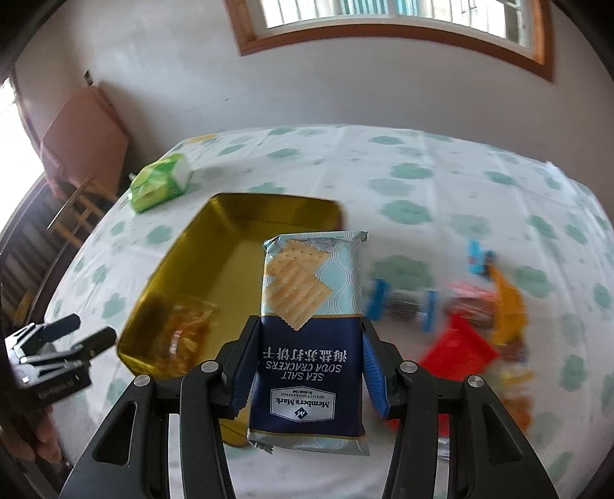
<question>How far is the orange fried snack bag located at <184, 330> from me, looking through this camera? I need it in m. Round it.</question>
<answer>0.21 metres</answer>
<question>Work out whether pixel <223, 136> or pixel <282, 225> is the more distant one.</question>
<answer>pixel <223, 136></answer>
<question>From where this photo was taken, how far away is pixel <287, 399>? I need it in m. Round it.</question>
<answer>0.09 metres</answer>
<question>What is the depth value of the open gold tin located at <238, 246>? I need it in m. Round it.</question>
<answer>0.29 metres</answer>
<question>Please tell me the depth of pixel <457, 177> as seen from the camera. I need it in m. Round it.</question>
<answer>0.30 metres</answer>
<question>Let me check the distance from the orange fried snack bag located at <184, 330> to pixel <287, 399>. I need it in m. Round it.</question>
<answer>0.17 metres</answer>
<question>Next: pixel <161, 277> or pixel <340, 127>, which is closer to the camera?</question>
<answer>pixel <161, 277></answer>
